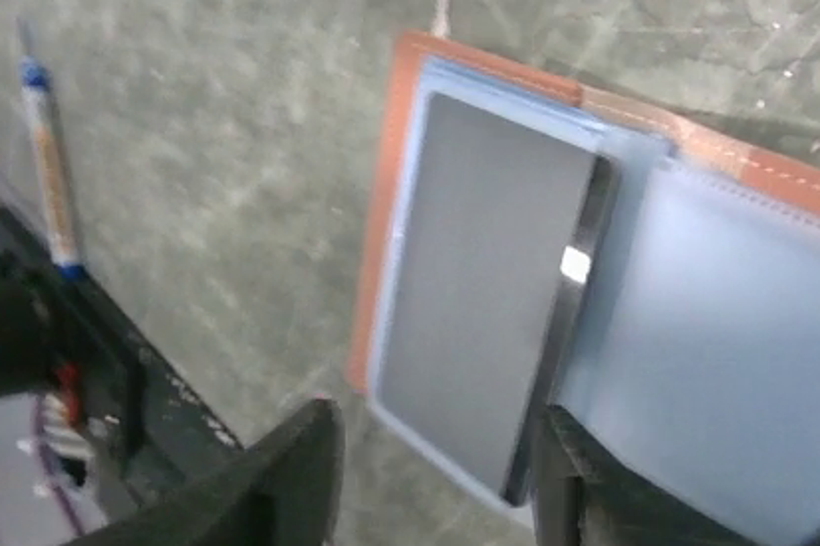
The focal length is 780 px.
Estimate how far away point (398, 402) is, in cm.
20.8
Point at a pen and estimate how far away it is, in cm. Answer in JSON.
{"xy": [38, 100], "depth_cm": 37.9}
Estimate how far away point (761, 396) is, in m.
0.13
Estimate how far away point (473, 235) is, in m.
0.18
